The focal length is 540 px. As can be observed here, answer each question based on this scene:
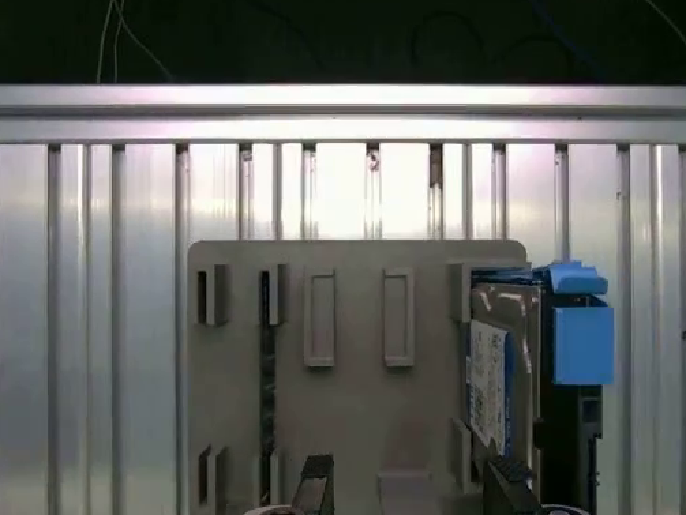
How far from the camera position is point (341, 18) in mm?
1181

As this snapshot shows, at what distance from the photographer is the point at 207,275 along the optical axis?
312mm

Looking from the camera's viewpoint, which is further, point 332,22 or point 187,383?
point 332,22

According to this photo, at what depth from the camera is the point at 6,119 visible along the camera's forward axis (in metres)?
0.35

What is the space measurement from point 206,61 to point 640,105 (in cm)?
104.4

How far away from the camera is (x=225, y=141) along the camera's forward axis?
1.140 ft

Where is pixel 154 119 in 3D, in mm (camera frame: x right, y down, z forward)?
(-118, -87, 349)

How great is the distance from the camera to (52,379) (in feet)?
1.13

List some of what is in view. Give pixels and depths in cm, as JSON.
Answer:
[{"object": "grey fixture", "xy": [352, 414], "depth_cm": 32.7}, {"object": "blue rail", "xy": [580, 333], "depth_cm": 17.5}, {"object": "disk", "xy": [495, 373], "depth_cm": 23.8}]

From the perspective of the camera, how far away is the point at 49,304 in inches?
13.66

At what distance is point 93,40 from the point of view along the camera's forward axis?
3.988ft

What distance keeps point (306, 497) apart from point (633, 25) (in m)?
1.33

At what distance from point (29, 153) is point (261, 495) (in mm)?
253

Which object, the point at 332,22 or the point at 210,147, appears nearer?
the point at 210,147

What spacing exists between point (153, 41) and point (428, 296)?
3.642 ft

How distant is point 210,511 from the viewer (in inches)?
12.22

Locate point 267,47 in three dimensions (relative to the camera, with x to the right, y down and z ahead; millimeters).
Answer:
(-161, -456, 1191)
